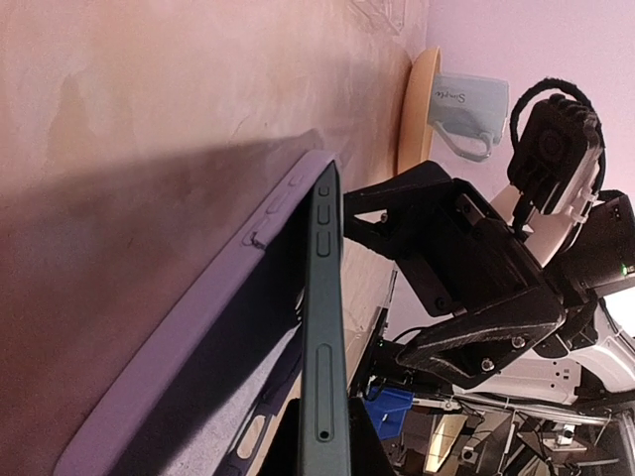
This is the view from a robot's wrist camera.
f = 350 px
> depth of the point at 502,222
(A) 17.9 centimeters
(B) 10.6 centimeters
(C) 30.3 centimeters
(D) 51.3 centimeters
A
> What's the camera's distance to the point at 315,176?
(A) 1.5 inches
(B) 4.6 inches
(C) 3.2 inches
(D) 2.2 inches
B
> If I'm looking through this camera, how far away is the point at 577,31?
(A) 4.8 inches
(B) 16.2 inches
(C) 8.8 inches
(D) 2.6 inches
B
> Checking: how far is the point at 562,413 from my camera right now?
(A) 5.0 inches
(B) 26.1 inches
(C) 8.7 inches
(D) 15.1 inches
B
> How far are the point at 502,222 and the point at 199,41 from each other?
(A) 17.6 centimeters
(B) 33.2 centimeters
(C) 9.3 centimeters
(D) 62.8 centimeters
A
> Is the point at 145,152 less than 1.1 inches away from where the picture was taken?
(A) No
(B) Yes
A
